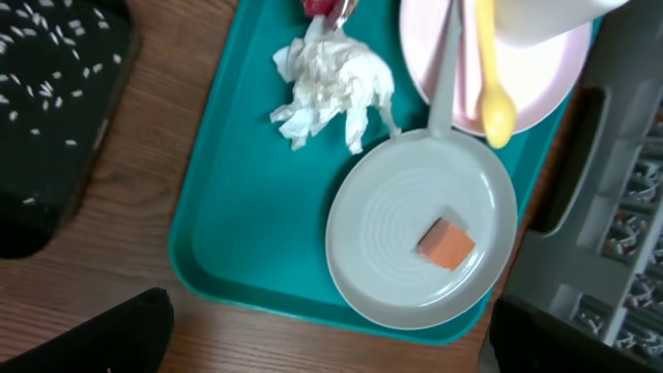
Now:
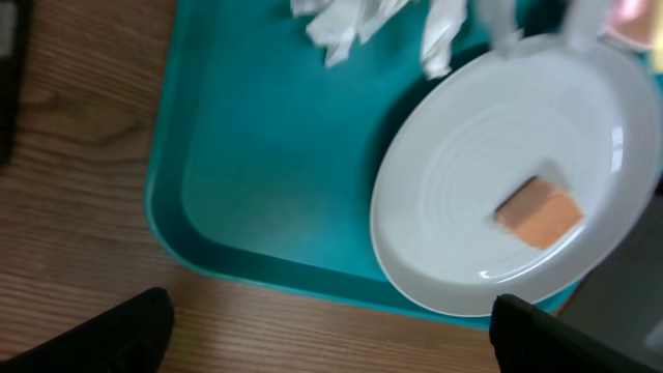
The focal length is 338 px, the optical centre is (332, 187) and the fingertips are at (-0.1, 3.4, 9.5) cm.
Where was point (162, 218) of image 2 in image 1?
[179, 254]
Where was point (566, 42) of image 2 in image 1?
[431, 133]
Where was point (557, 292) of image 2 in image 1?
[476, 304]
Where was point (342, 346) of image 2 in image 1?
[313, 369]
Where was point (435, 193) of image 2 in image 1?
[371, 233]
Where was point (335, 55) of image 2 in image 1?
[297, 143]
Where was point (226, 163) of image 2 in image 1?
[225, 214]
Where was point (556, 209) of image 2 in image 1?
[453, 239]
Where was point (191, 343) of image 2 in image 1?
[187, 370]
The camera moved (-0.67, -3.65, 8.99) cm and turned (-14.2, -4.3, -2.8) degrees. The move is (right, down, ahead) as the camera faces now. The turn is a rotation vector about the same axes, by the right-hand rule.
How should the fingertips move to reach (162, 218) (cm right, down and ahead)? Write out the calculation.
Match in image 1: (179, 254)
Lens distortion: small
Corrected for the turn = (179, 254) rotated by (14.2, 4.3, 2.8) degrees = (210, 162)
Disparity in y = 162 - 218 = -56 px
Pixels from centre = 162 - 187 = -25 px
Depth = (focal length * move down - pixels from centre * move ahead) / disparity = (338 * (-3.65) - (-25) * 8.99) / (-56) = (-1233.7 - (-224.75)) / (-56) = -1008.95 / (-56) = 18.0 cm
Right of the camera = (x - centre x) * depth / focal length = (162 - 332) * 18.0 / 338 = -9.1 cm
Down from the camera = (y - centre y) * depth / focal length = (218 - 187) * 18.0 / 338 = 1.7 cm
Offset = (right, down, depth) - fingertips = (-9.1, 1.7, 18.0) - (-0.1, 3.4, 9.5) = (-9.0, -1.7, 8.5) cm
Between the fingers? no
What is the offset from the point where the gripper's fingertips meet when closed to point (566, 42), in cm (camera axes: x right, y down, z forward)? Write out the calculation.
Match in image 1: (431, 133)
Lens distortion: small
Corrected for the turn = (431, 133) rotated by (14.2, 4.3, 2.8) degrees = (473, 45)
Disparity in x = 473 - 566 = -93 px
Pixels from centre = 473 - 332 = 141 px
Depth = (focal length * move right - pixels from centre * move ahead) / disparity = (338 * (-0.67) - 141 * 8.99) / (-93) = (-226.46 - 1267.59) / (-93) = -1494.05 / (-93) = 16.1 cm
Right of the camera: about 11.3 cm
Down from the camera: about -7.0 cm
Offset = (right, down, depth) - fingertips = (11.3, -7.0, 16.1) - (-0.1, 3.4, 9.5) = (11.4, -10.4, 6.6) cm
Between the fingers? no
